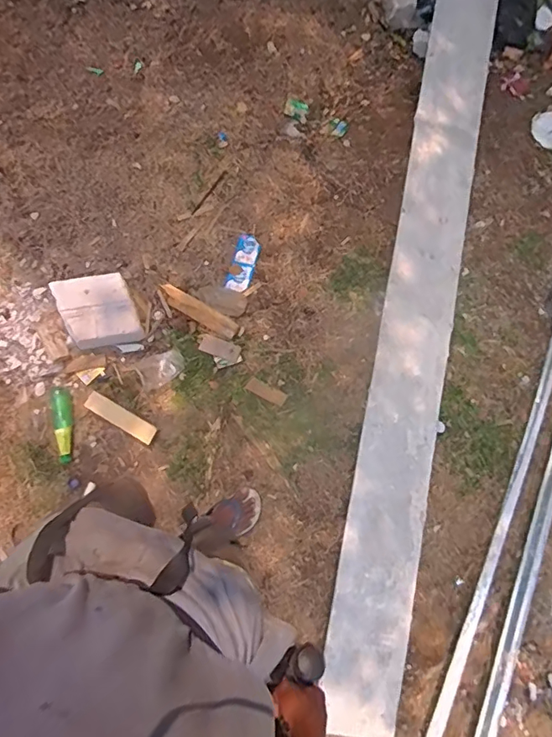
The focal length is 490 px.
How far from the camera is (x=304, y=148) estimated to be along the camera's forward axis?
167.1 centimetres

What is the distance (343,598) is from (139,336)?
3.069ft

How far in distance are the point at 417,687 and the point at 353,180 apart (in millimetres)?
1499

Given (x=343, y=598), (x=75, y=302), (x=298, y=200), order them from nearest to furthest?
1. (x=343, y=598)
2. (x=75, y=302)
3. (x=298, y=200)

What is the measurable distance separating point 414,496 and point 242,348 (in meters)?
0.660

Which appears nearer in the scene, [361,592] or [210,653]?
[210,653]

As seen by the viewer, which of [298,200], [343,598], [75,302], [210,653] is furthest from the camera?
[298,200]

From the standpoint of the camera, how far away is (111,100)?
164.6cm

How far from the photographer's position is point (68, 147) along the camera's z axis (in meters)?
1.614

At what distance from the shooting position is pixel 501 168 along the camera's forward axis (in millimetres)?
1653

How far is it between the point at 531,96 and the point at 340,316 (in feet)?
3.567

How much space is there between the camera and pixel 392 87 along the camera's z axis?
1.715 m

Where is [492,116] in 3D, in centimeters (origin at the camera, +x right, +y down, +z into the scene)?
(75.2, -87.4, 169.7)

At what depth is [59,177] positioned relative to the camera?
1.600m

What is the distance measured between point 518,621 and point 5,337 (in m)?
1.662

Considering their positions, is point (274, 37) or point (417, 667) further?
point (274, 37)

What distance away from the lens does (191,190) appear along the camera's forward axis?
63.28 inches

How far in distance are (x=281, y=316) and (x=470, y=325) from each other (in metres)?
0.587

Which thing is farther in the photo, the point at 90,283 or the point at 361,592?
the point at 90,283

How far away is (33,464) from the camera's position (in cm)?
139.6

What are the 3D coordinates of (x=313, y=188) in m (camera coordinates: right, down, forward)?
(0.124, -0.599, 1.628)

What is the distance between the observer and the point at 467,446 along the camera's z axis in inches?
57.06

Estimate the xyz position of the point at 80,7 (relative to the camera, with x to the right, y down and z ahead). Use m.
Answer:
(-0.678, -1.248, 1.695)
